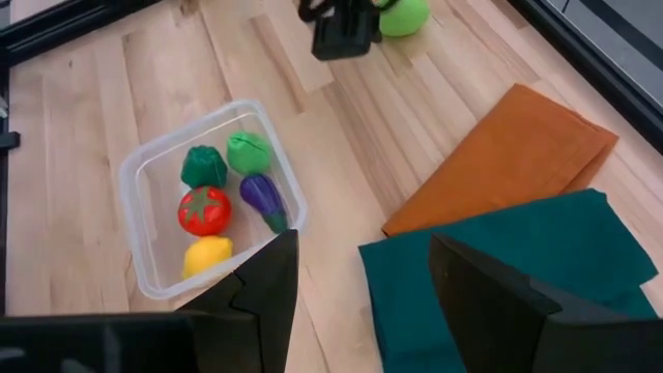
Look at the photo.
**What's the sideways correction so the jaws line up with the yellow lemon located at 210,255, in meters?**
0.127 meters left to line up with the yellow lemon located at 210,255.

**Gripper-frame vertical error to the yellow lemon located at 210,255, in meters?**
The up/down offset of the yellow lemon located at 210,255 from the tool axis, in the tool frame, is 0.120 meters down.

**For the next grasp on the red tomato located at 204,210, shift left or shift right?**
For the red tomato located at 204,210, it's left.

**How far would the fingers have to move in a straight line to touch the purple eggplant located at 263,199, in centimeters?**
The fingertips are 25.6 centimeters from the purple eggplant located at 263,199.

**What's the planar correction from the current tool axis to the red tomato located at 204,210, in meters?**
The in-plane displacement from the gripper axis to the red tomato located at 204,210 amounts to 0.137 meters left and 0.084 meters down.

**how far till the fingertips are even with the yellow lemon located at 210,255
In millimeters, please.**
Still 191 millimeters.

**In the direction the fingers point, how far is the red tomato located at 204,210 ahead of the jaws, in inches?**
Looks like 8.5 inches.

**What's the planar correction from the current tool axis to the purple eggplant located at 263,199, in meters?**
The sideways and vertical offset from the gripper's axis to the purple eggplant located at 263,199 is 0.079 meters left and 0.077 meters down.

